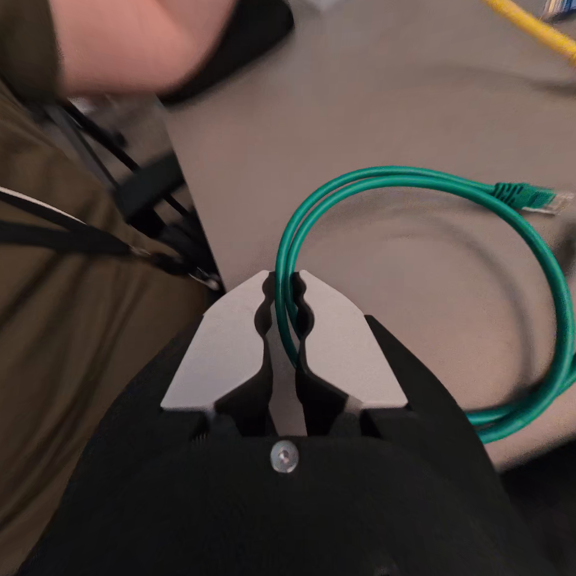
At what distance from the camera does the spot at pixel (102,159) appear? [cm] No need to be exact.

166

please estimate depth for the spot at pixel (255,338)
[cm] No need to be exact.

8

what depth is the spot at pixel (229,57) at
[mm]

266

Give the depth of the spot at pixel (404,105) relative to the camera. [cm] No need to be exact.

20

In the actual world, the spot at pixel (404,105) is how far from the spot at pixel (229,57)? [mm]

201

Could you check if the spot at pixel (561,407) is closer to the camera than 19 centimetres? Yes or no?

yes

